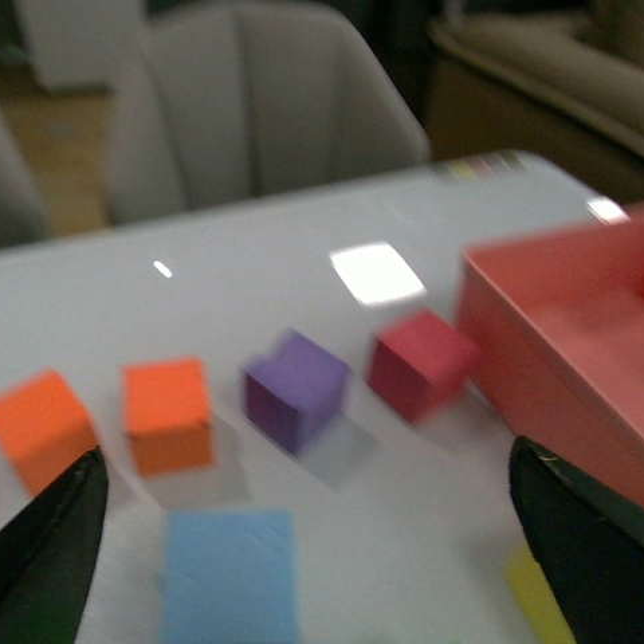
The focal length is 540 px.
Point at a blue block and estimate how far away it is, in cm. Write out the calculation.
Location: (228, 576)
Opposite edges: (164, 576), (294, 576)
Size in pixels = 294 − 164 = 130 px
True size ≈ 6.8 cm
Depth = focal length × true size / size in pixels = 540 × 6.8 / 130 = 28.2 cm
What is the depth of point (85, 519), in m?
0.089
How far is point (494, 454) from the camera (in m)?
0.405
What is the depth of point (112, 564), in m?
0.345
